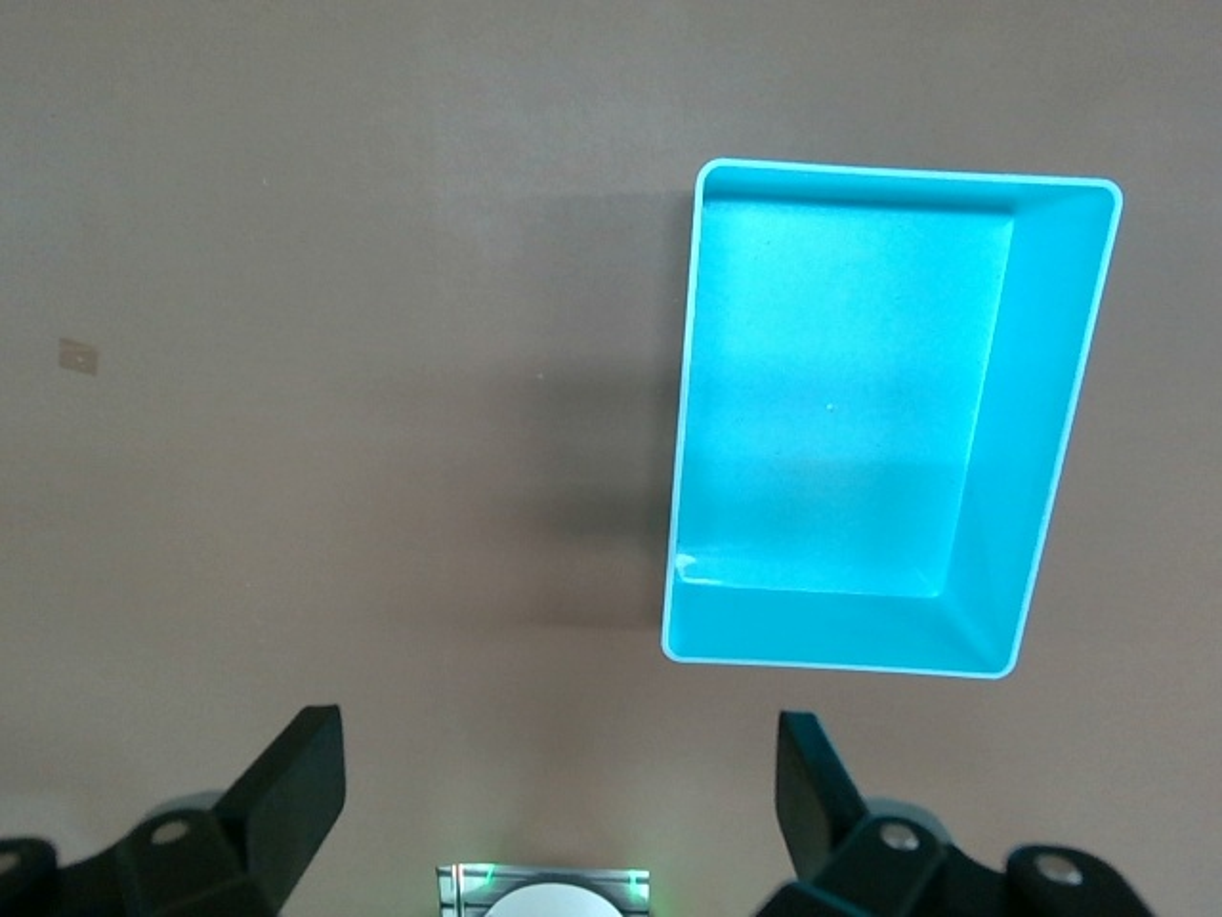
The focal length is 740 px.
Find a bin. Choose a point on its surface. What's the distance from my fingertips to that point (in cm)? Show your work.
Where the fingertips would meet: at (567, 730), depth ≈ 16.4 cm
Bin: at (1043, 440), depth ≈ 46.7 cm
Ahead = object depth − fingertip depth = 46.7 − 16.4 = 30.3 cm
Right of the fingertips ≈ 28.3 cm
Down from the fingertips ≈ -7.3 cm
Total distance = √(ahead² + right² + down²) = √(30.3² + 28.3² + (-7.3)²) = 42.1 cm
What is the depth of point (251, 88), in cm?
50.1
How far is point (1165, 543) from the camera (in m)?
0.571
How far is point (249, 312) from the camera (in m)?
0.543
